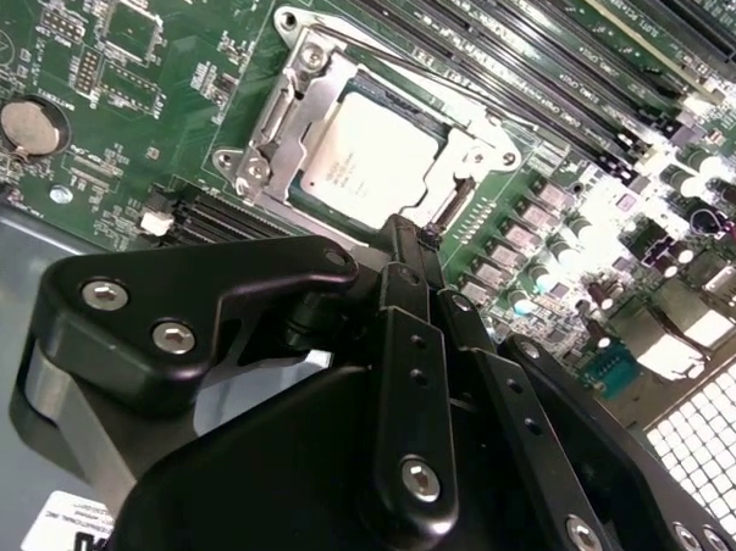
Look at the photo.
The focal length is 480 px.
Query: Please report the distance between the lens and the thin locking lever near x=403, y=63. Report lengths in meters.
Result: around 0.167 m
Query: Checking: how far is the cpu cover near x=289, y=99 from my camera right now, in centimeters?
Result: around 16.9 cm
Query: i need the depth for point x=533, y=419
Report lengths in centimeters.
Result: around 8.6 cm
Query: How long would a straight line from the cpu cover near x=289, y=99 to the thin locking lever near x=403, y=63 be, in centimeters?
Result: around 4.1 cm
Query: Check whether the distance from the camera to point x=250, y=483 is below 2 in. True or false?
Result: false
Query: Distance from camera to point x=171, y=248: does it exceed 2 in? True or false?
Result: true
